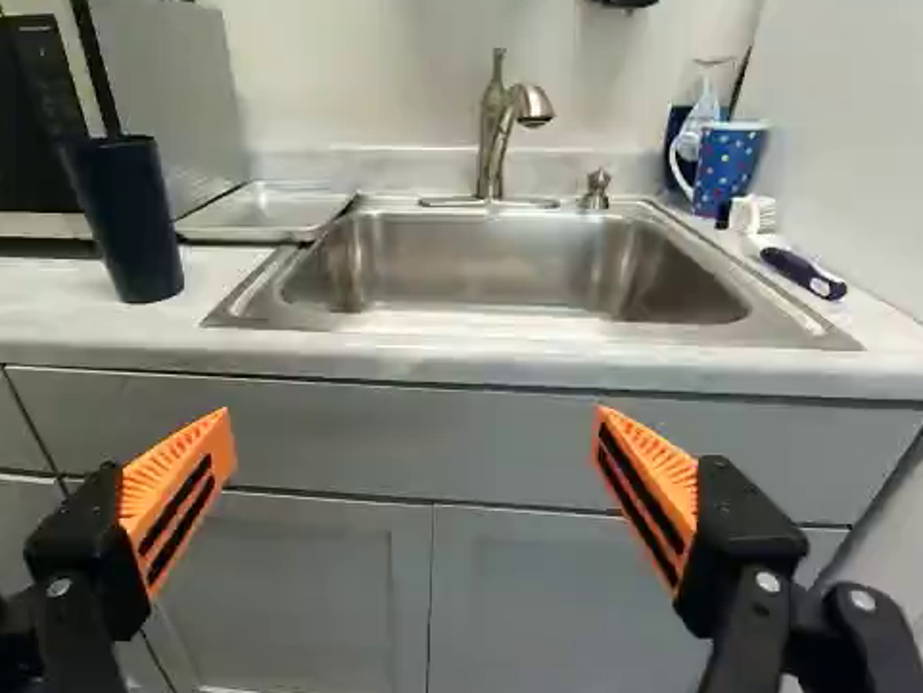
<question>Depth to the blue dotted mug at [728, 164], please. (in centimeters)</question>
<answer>71.3 cm</answer>
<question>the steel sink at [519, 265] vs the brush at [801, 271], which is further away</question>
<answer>the steel sink</answer>
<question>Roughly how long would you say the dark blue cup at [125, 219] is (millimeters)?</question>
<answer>170 mm</answer>
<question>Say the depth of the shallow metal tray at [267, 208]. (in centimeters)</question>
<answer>76.6 cm</answer>
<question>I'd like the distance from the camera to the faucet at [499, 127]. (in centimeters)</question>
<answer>73.3 cm</answer>
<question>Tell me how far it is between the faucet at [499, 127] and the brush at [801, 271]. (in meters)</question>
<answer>0.449 m</answer>
